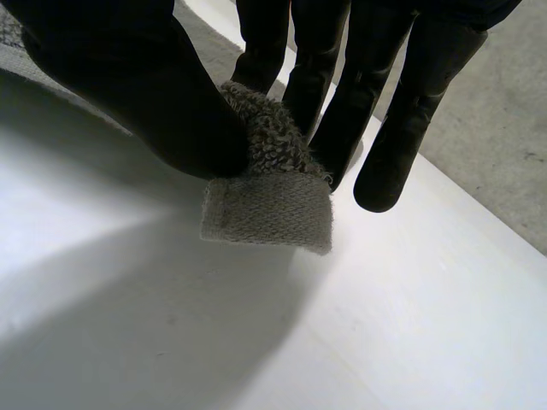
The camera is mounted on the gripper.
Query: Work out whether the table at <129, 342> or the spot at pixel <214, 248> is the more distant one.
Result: The spot at pixel <214, 248>
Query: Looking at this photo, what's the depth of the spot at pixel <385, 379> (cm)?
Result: 17.2cm
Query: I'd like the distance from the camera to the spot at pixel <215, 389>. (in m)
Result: 0.124m
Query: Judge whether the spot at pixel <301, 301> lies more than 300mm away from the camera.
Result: No
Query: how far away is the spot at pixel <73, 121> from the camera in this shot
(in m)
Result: 0.181m
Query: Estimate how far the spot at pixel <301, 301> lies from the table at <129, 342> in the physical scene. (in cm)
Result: 9.0cm
